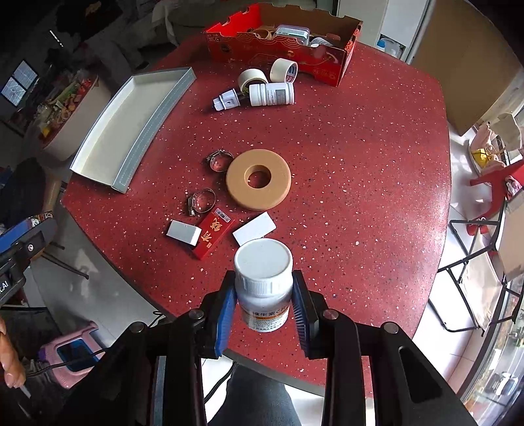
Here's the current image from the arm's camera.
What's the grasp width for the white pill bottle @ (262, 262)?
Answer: 2.9 cm.
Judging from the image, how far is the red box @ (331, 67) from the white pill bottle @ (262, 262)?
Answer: 35.4 cm.
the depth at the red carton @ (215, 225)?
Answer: 25.2 cm.
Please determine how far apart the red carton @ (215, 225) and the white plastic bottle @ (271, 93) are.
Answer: 21.7 cm.
